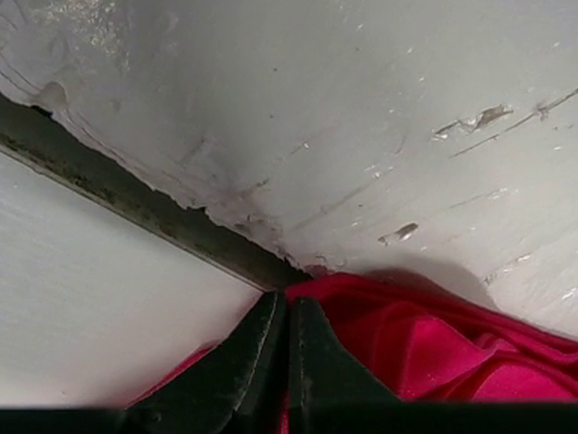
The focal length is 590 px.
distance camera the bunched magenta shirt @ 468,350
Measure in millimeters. 168
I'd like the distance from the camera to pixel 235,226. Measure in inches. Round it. 5
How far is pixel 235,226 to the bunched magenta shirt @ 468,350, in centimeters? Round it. 8
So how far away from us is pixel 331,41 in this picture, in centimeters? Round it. 10
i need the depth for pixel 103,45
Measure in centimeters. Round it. 10
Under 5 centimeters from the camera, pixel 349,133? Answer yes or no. no
